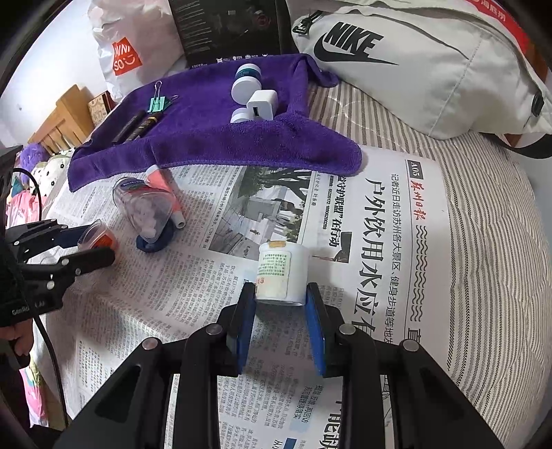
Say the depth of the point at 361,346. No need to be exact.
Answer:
0.06 meters.
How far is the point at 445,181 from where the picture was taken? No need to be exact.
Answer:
0.15 meters.
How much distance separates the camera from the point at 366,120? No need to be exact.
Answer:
0.21 meters.
